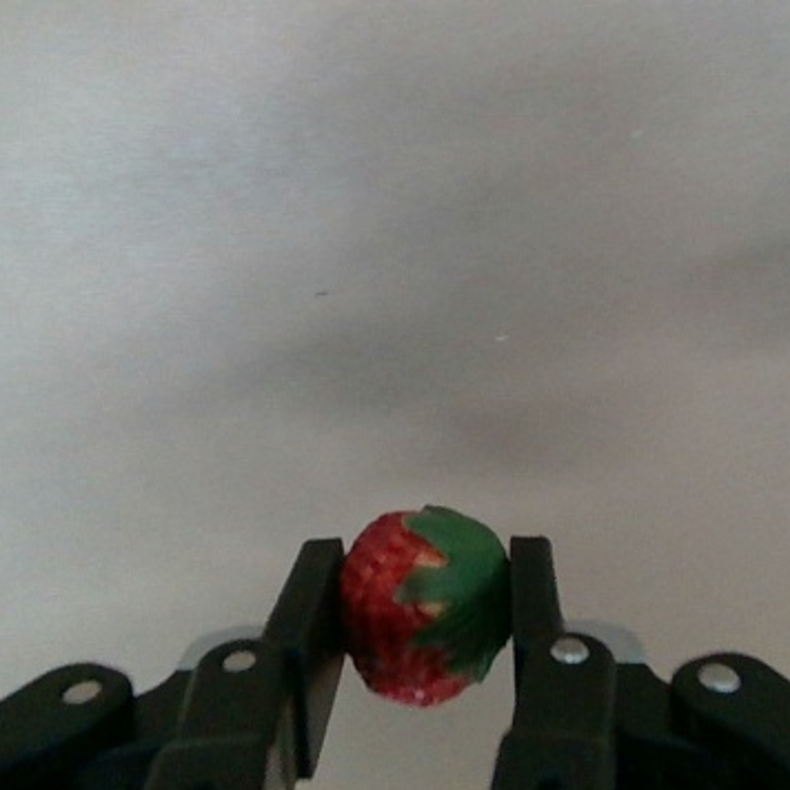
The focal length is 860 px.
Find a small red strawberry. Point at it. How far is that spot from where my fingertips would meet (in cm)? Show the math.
Where the fingertips would meet: at (426, 582), depth ≈ 16.4 cm
Small red strawberry: at (424, 593), depth ≈ 13.7 cm
Ahead = object depth − fingertip depth = 13.7 − 16.4 = -2.7 cm
Right of the fingertips ≈ 0.2 cm
Down from the fingertips ≈ -0.8 cm
Distance = √(ahead² + right² + down²) = √((-2.7)² + 0.2² + (-0.8)²) = 2.8 cm
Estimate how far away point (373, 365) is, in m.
0.276
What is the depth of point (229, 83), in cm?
25.4
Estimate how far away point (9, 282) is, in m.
0.300
